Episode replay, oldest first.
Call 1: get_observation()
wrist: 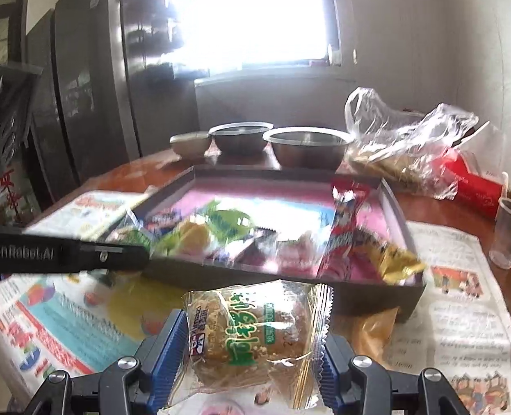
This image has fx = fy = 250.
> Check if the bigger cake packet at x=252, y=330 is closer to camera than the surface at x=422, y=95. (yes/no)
yes
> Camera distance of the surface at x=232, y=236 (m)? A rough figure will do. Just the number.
0.23
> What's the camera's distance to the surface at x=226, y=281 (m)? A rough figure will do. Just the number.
0.19
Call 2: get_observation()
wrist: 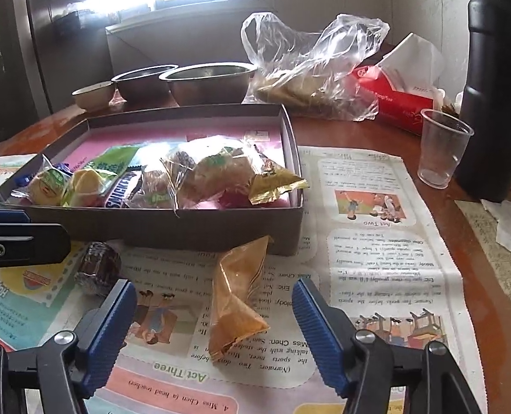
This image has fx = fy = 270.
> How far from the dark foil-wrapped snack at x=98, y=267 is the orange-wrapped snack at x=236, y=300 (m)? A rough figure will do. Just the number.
0.09
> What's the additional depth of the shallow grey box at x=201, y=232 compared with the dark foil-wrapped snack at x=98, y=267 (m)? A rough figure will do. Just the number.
0.03
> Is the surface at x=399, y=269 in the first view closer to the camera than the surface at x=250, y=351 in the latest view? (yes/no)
no
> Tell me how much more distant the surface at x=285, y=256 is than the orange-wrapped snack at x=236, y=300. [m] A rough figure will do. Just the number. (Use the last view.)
0.06
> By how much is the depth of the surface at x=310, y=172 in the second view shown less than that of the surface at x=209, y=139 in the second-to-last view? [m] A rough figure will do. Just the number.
0.35
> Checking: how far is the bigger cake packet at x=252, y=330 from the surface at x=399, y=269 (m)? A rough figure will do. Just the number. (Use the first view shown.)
0.13
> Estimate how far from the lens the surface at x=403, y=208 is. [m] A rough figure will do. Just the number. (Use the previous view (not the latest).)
0.33
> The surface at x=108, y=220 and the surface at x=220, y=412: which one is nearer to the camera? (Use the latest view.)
surface at x=220, y=412
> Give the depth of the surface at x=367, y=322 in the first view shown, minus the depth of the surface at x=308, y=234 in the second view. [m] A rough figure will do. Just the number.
-0.06
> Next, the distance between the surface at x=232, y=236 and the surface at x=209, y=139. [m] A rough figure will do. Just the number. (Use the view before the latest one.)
0.45
